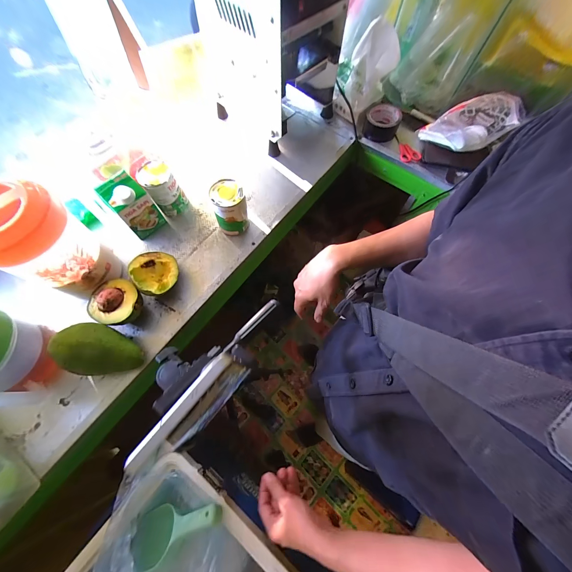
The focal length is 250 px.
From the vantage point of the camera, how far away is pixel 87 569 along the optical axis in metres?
0.425

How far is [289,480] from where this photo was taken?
47.0cm

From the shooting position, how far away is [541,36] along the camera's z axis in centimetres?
53.6

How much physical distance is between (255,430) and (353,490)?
19.65 inches

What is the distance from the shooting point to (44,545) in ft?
2.059

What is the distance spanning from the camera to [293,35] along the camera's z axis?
49.4 centimetres

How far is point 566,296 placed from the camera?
0.142 metres

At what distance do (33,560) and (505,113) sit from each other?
1.498 metres

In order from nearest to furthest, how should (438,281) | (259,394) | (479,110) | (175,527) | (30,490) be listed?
(438,281) → (30,490) → (175,527) → (479,110) → (259,394)

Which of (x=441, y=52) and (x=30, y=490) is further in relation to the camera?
(x=441, y=52)

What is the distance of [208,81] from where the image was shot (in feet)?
2.194

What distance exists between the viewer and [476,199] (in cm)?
25.6

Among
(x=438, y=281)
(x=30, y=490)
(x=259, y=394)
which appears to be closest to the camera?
(x=438, y=281)

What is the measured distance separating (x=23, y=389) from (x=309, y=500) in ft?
3.774

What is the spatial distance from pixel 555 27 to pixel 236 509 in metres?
1.140

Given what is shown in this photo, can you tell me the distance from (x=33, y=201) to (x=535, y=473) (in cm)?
60.6

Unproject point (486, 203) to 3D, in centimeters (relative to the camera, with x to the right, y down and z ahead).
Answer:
(18.6, -7.7, 23.4)

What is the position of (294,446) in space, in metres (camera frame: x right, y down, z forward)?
(0.042, 0.741, 1.170)

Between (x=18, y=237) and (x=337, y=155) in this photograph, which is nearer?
(x=18, y=237)

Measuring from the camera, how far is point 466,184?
0.971 feet

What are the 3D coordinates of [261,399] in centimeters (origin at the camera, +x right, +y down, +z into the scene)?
(-12.0, 56.0, 124.9)

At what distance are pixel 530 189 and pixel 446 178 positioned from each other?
551 millimetres
